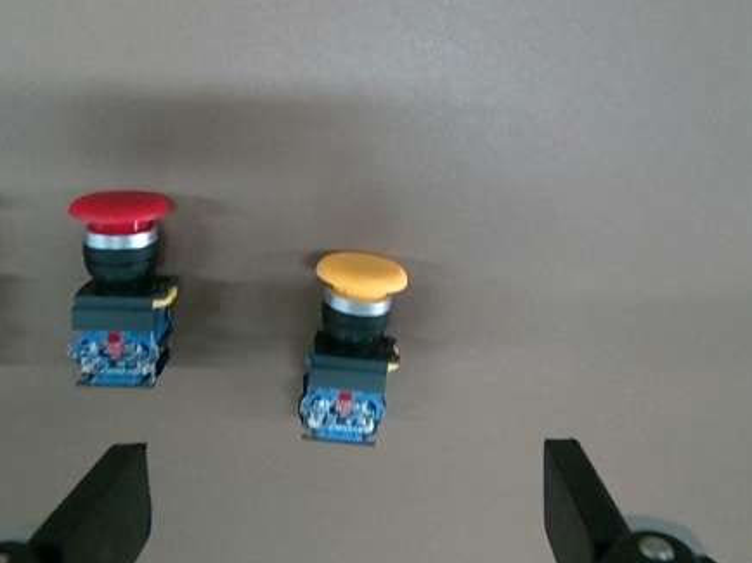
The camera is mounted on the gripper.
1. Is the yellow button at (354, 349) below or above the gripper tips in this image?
above
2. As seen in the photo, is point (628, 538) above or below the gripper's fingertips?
below
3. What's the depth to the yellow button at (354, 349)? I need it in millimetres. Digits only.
289
